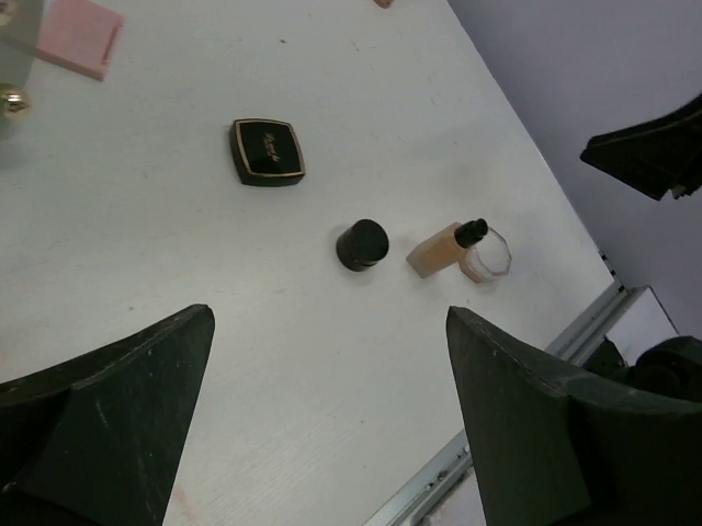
camera-to-black-gold compact distance	0.418 m.
camera-to-dark cap at [364, 243] distance	0.420 m.
the black-gold compact physical width	0.069 m.
3D dist the black-gold compact at [264, 145] to the dark cap at [364, 243]	0.136 m.
